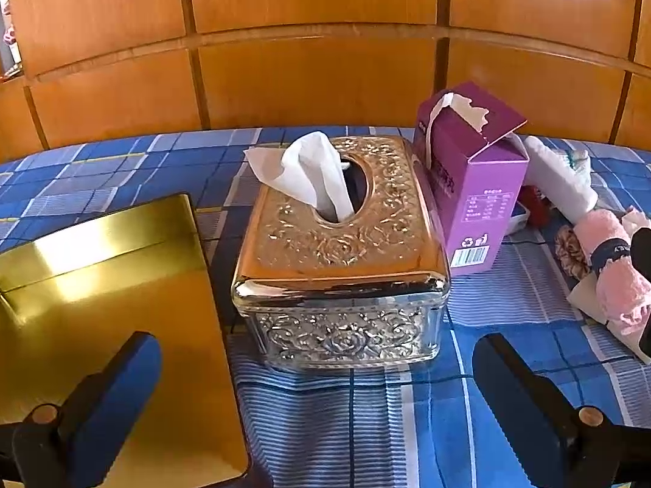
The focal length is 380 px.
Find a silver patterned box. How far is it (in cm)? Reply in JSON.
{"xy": [355, 292], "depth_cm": 18.6}
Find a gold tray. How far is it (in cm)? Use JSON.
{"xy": [44, 311], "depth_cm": 30.0}
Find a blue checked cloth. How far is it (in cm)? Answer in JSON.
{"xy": [402, 484], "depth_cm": 17.6}
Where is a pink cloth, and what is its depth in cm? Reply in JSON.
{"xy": [625, 294], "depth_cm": 21.4}
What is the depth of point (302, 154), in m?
0.216
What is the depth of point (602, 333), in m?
0.247
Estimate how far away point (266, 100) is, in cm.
57.7
